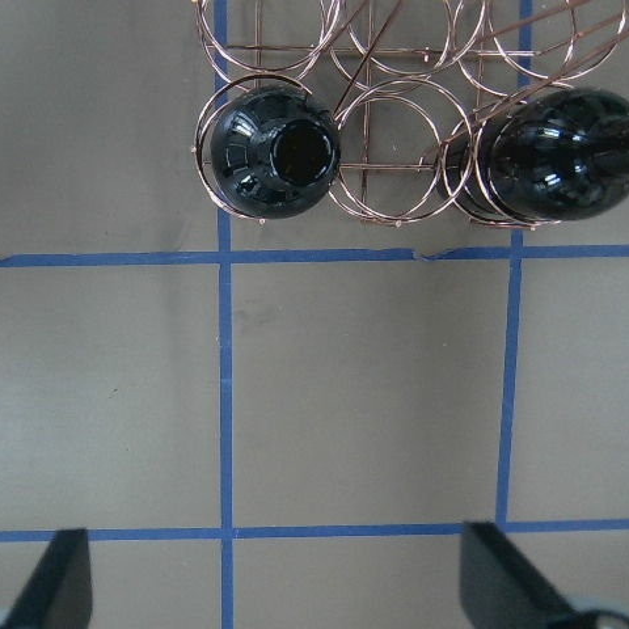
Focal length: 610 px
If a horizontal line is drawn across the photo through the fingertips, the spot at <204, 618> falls below it.
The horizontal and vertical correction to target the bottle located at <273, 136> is 0.006 m right and 0.121 m up.
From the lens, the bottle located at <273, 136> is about 0.236 m away.
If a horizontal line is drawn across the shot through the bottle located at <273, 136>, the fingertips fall below it.
